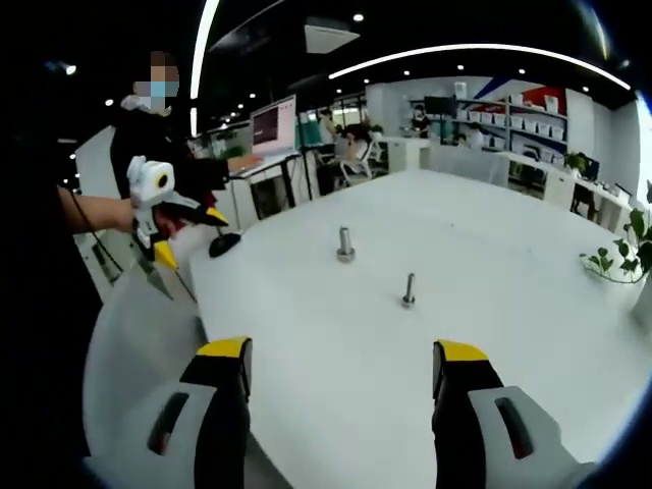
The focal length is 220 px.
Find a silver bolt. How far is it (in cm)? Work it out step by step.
Position in the image: (347, 252)
Edges: (346, 227), (346, 262)
Size in pixels = 262 − 227 = 35 px
True size ≈ 6.8 cm
Distance = focal length × true size / size in pixels = 220 × 6.8 / 35 = 42.7 cm
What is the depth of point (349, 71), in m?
3.878
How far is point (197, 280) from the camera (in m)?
0.421
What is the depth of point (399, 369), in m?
0.220
